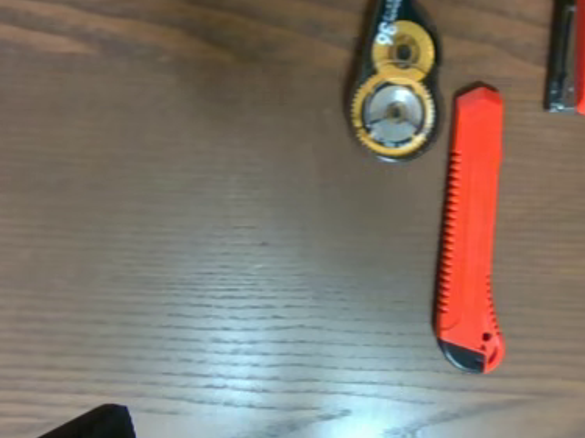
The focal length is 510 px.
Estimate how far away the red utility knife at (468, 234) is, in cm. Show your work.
Actual size: about 14.5 cm
Opposite edges: (467, 92), (469, 371)
Size in the image = sqrt((469 - 467)^2 + (371 - 92)^2) = 279 px
Distance = focal length * actual size / size in the image = 510 * 14.5 / 279 = 26.5 cm
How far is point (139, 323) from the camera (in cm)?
25.7
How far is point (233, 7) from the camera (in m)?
0.233
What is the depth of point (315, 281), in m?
0.266
